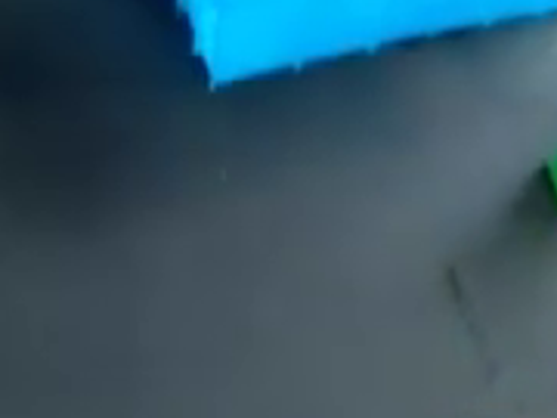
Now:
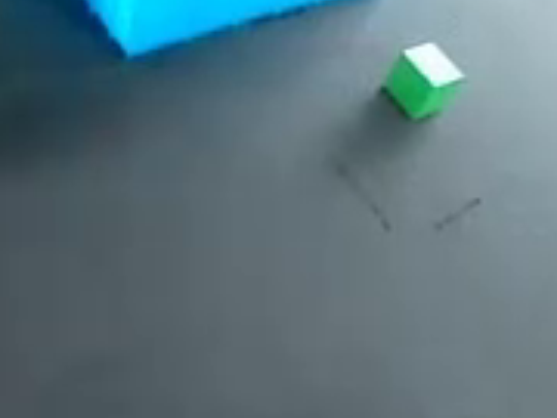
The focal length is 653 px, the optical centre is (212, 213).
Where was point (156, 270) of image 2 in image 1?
[181, 399]
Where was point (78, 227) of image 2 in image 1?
[101, 326]
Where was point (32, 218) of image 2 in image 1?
[50, 303]
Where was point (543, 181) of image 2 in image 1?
out of view
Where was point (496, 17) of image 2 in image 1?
out of view
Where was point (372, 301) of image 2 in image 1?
out of view
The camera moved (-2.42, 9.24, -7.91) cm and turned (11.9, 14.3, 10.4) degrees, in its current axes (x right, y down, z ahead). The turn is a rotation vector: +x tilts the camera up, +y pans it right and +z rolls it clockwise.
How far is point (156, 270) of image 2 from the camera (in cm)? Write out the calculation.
Match in image 1: (181, 399)
Lens distortion: too large to triangulate
Estimated depth ≈ 28.0 cm
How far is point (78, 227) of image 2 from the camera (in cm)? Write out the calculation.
Match in image 1: (101, 326)
Lens distortion: small
With the camera's turn undone = (101, 326) rotated by (-11.9, -14.3, -10.4) degrees = (-52, 526)
Parallax in y = 526 - 227 = 299 px
Pixels from centre = 526 - 213 = 313 px
Depth = (focal length × move down - pixels from centre × move ahead) / parallax = (653 × 9.24 - 313 × (-7.91)) / 299 = (6033.72 - (-2475.83)) / 299 = 8509.55 / 299 = 28.5 cm
